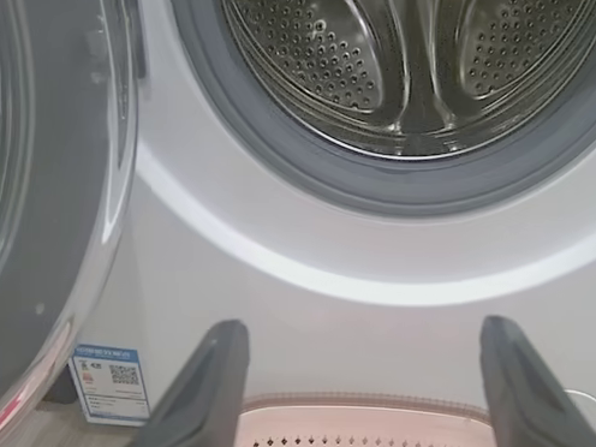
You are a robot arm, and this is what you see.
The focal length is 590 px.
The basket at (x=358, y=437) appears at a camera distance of 0.55 m.
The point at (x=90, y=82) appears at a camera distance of 0.30 m.
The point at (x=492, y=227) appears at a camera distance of 0.49 m.
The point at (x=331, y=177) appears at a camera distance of 0.49 m.
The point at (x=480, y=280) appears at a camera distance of 0.51 m.
